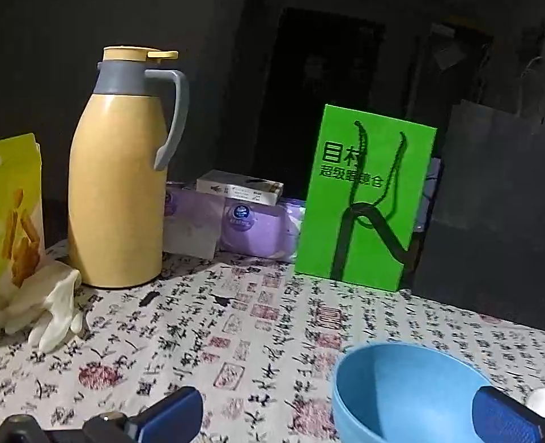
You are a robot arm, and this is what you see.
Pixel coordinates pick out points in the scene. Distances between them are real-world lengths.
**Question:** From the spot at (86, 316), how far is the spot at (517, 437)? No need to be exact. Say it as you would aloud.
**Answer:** nineteen inches

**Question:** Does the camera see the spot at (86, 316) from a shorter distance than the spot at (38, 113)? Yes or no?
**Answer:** yes

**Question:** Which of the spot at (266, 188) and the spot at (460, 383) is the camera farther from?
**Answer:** the spot at (266, 188)

